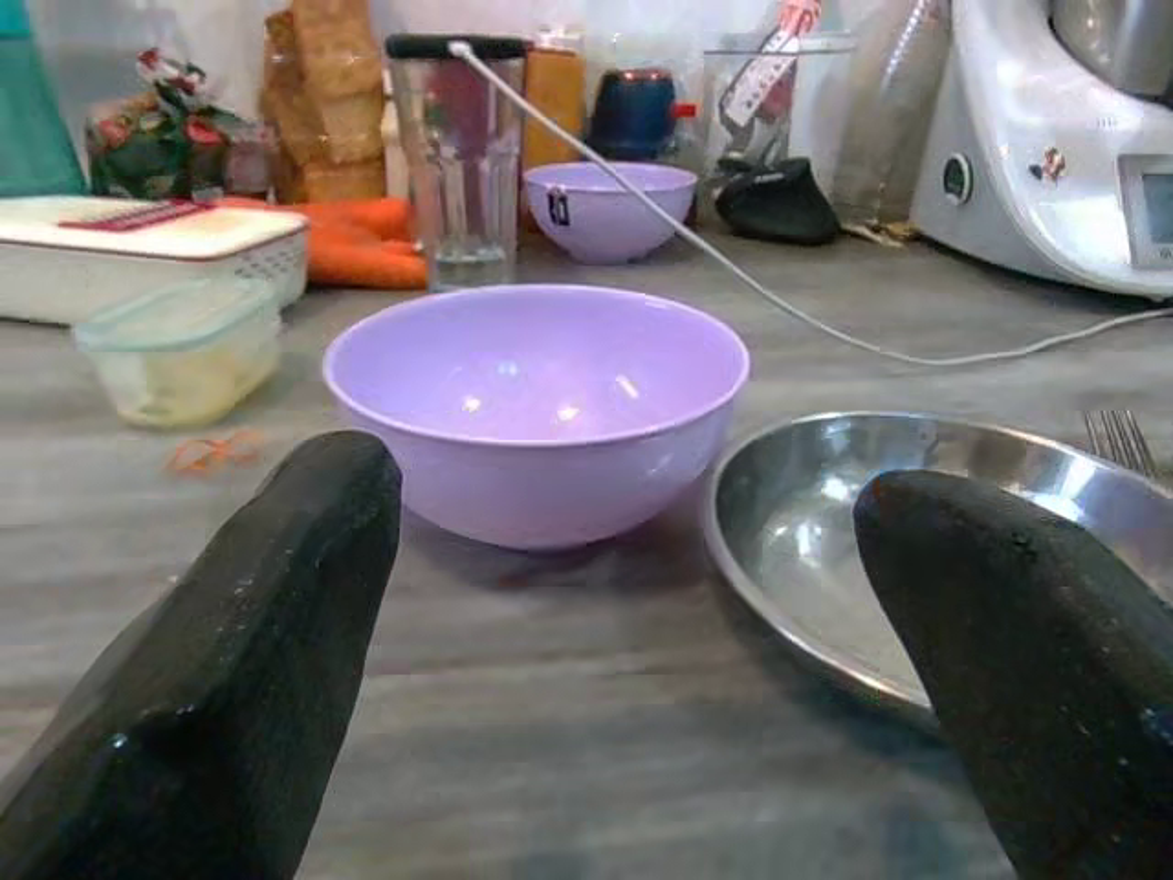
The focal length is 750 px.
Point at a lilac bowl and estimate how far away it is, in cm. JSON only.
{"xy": [547, 413], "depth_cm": 30.3}
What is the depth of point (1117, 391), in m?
0.387
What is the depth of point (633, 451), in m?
0.207
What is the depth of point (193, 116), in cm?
58.7
